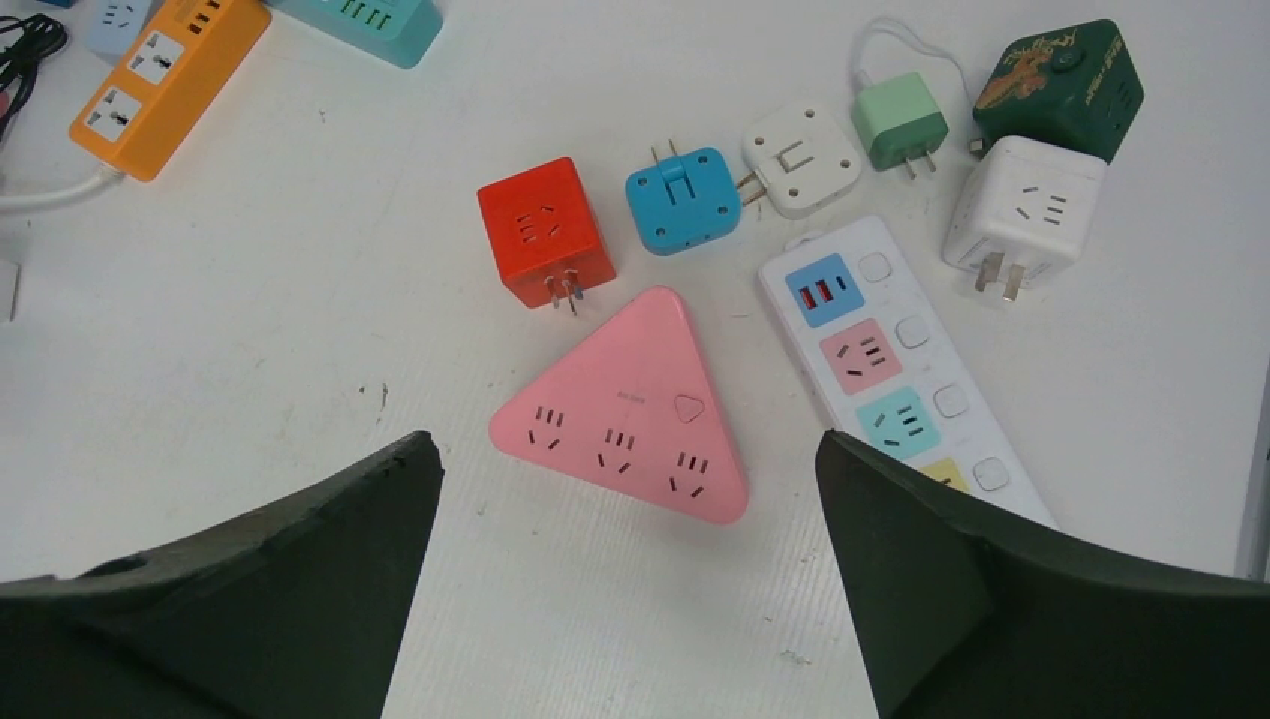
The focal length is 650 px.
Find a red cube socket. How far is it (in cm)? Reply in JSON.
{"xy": [553, 261], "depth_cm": 35.3}
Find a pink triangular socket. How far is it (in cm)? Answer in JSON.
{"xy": [614, 420], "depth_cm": 35.6}
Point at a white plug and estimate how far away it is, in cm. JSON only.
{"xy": [1016, 238], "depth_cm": 33.0}
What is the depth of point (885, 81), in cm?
38.7
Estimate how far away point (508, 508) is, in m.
0.389
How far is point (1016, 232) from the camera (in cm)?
32.9
